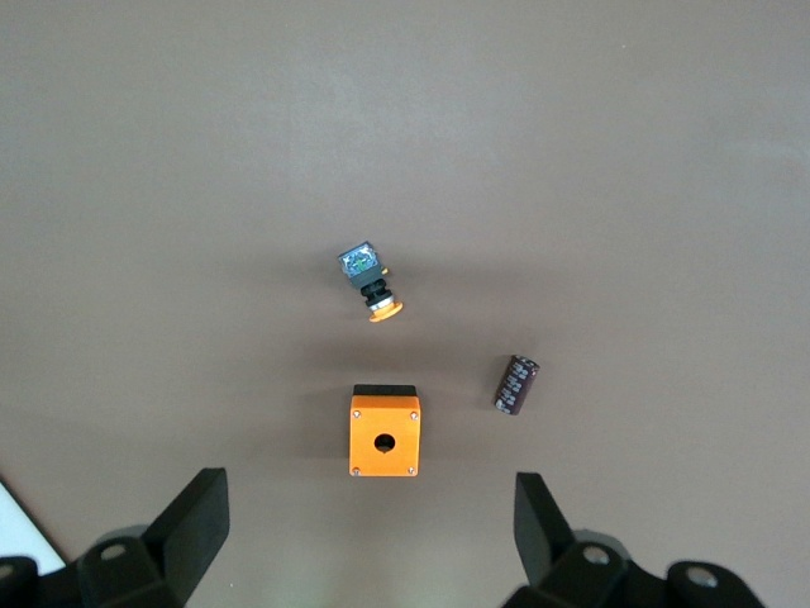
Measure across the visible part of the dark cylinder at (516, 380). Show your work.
Real span ≈ 6.6 cm
Endpoints: (503, 411), (526, 358)
Span in the image = √((526 − 503)² + (411 − 358)²) = 58 px
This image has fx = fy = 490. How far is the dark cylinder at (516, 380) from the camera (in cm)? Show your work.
Distance from the camera = focal length × real span / span in the image = 490 × 6.6 / 58 = 55.8 cm
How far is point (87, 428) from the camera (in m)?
0.550
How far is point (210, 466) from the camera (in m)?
0.569
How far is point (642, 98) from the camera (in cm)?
49.7
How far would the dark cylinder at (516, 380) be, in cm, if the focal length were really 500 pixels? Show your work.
Distance from the camera = focal length × real span / span in the image = 500 × 6.6 / 58 = 56.9 cm
